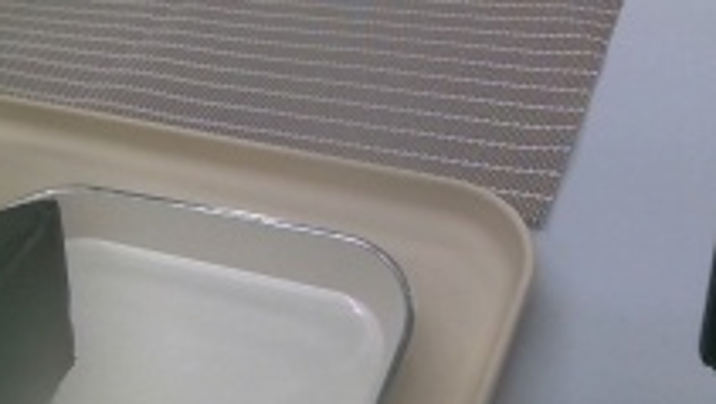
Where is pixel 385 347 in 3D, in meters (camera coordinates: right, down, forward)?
(0.007, 0.040, 0.205)

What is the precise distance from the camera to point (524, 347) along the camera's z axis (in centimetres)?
20.3

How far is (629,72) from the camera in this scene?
0.951ft

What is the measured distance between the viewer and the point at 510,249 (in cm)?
22.0

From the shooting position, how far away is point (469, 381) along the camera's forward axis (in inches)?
7.43

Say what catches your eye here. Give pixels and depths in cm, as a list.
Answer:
- dish [184,375]: 20.6 cm

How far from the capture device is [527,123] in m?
0.275

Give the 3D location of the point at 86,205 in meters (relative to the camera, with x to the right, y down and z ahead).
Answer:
(-0.100, 0.001, 0.267)

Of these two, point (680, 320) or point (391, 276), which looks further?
point (391, 276)

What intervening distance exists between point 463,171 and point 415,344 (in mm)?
78

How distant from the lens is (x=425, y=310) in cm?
21.3

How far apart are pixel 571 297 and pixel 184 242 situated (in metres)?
0.124

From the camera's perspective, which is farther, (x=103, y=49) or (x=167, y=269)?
(x=103, y=49)

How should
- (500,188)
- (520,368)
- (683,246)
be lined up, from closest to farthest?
(520,368) < (683,246) < (500,188)

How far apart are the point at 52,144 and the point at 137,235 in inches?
3.09

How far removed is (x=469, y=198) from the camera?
0.233 m

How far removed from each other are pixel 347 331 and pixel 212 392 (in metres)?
0.041

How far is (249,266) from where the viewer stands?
0.234 metres
